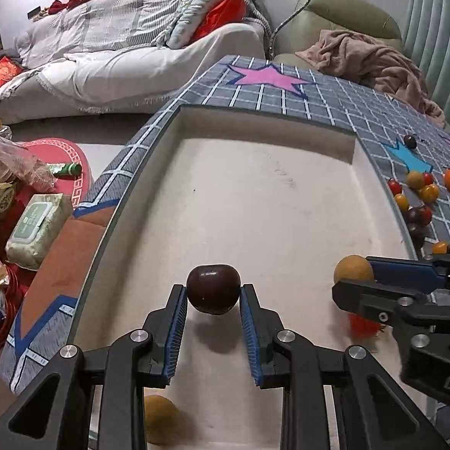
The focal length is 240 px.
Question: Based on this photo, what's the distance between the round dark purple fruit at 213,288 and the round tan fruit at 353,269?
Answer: 0.080 m

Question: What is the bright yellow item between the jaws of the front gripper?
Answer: It's dark purple-brown, not yellow.

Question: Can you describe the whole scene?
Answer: A black two-jawed gripper is at a dark, round, fruit-like item over a white tray on a grey checked tablecloth with colorful stars. Another gripper at the right is beside a tan round item, and more small round items sit on the cloth beyond the tray. A draped sofa is in the background, and assorted packages are on the left.

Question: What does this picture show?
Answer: It shows black robot grippers over a white tray with small, round, fruit-like items, in a room with a draped sofa.

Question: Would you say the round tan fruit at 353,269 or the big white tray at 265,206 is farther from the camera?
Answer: The big white tray

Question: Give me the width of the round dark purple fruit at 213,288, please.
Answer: 0.028 m

